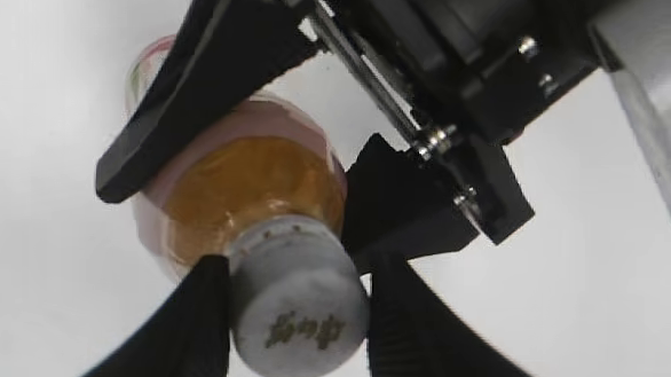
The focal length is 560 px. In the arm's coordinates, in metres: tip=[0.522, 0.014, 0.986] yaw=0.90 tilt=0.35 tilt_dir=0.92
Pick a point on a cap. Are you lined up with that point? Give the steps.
Cap: pixel (298, 298)
Going straight down, the gripper lands at: (302, 298)
Offset right in the picture: about -0.005 m
Offset up in the picture: about 0.008 m
Picture right, in the arm's axes = (cos(yaw), sin(yaw)) = (cos(0.90), sin(0.90)) = (0.622, 0.783)
Picture up, in the arm's axes = (-sin(yaw), cos(yaw)) = (-0.783, 0.622)
Move = offset right * picture right + offset up * picture up = -0.005 * (0.622, 0.783) + 0.008 * (-0.783, 0.622) = (-0.009, 0.001) m
Target = tip + move = (0.522, 0.014) + (-0.009, 0.001) = (0.513, 0.015) m
Distance to move = sqrt((-0.009)^2 + 0.001^2) = 0.009 m
Lined up (within 0.02 m)? 0.009 < 0.02, so yes
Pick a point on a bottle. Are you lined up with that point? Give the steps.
Bottle: pixel (252, 193)
Going straight down, the gripper lands at: (302, 298)
Offset right in the picture: about -0.002 m
Offset up in the picture: about 0.012 m
Picture right, in the arm's axes = (cos(yaw), sin(yaw)) = (cos(0.90), sin(0.90)) = (0.622, 0.783)
Picture up, in the arm's axes = (-sin(yaw), cos(yaw)) = (-0.783, 0.622)
Move = offset right * picture right + offset up * picture up = -0.002 * (0.622, 0.783) + 0.012 * (-0.783, 0.622) = (-0.011, 0.006) m
Target = tip + move = (0.522, 0.014) + (-0.011, 0.006) = (0.511, 0.020) m
Distance to move = sqrt((-0.011)^2 + 0.006^2) = 0.013 m
Lined up (within 0.02 m)? 0.013 < 0.02, so yes
